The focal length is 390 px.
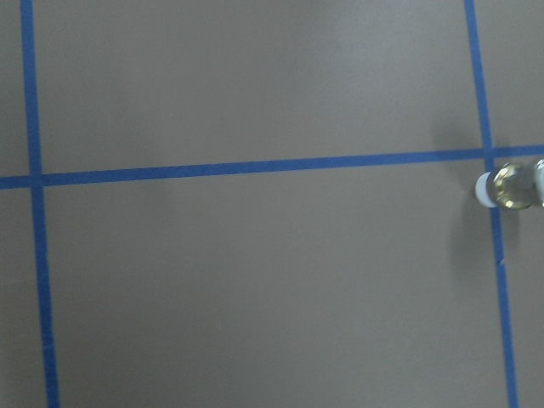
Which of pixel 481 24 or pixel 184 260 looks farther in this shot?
pixel 481 24

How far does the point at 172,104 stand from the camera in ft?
1.12

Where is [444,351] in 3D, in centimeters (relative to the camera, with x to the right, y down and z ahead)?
(15.7, 13.3, 35.8)

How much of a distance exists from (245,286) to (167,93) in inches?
7.10

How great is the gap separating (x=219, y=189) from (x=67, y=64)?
0.546 feet

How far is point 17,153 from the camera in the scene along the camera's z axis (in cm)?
32.7

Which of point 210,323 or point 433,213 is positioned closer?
point 210,323

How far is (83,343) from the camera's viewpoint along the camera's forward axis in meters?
0.33

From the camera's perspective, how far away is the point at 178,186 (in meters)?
0.34

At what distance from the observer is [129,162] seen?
0.34 m

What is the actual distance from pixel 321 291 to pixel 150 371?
160 mm

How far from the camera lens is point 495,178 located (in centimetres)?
33.7

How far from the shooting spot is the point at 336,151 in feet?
1.16

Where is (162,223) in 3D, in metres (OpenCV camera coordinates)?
(-0.093, 0.016, 0.337)

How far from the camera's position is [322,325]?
0.35 meters

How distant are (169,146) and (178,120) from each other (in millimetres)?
24

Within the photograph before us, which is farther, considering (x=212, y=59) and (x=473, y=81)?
(x=473, y=81)

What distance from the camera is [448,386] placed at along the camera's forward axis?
14.07 inches

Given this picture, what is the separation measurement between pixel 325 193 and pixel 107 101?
20.4 centimetres

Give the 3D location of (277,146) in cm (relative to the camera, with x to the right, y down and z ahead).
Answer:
(0.5, -5.2, 34.9)

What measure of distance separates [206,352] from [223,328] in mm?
25
